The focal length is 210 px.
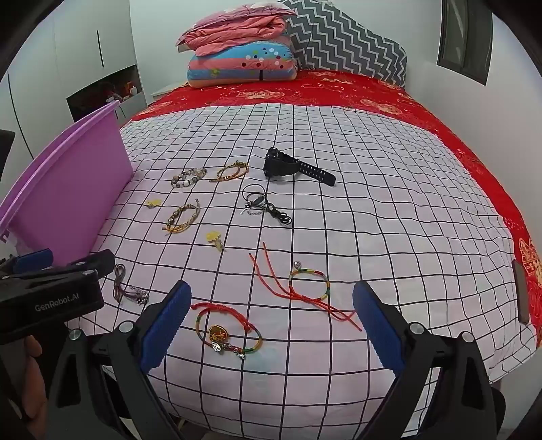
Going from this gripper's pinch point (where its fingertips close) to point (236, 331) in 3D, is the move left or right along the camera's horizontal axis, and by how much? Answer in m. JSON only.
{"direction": "left", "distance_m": 0.041}

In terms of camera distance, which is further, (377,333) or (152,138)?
(152,138)

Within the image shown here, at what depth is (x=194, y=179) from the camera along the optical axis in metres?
0.38

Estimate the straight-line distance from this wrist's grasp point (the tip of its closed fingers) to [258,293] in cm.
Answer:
11.8

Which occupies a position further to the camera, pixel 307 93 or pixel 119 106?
pixel 119 106

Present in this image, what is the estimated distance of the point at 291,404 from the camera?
0.534ft

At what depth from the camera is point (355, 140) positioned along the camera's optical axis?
492mm

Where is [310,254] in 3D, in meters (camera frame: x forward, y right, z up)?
(0.274, 0.051, -0.032)

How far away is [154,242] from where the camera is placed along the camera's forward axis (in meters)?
0.29

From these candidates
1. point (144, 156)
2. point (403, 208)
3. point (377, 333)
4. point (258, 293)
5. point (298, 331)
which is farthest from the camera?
point (144, 156)

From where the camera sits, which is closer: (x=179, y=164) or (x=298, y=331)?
(x=298, y=331)

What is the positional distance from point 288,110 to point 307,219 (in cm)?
50.7

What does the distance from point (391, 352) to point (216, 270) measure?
0.753 ft

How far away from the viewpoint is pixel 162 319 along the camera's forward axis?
0.244 ft

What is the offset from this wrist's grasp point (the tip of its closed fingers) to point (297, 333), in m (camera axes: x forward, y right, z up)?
(0.081, 0.027, -0.078)

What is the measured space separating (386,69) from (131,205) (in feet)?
6.54

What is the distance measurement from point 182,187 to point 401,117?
2.954ft

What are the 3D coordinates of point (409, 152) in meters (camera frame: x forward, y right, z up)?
(0.465, 0.388, 0.221)

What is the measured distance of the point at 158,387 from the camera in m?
0.17

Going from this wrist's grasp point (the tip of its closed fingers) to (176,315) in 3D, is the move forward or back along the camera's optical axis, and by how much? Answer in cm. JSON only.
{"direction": "back", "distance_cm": 4.1}

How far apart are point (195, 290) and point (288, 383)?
0.16m

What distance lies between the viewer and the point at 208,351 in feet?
0.65

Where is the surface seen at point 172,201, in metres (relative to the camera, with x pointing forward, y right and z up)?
(0.349, -0.183, 0.053)

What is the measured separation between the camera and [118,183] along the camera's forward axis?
0.35 meters

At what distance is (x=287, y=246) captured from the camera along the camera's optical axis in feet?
0.93

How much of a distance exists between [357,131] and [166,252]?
579mm

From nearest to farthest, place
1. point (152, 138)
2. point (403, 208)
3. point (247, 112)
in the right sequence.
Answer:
point (403, 208) < point (152, 138) < point (247, 112)
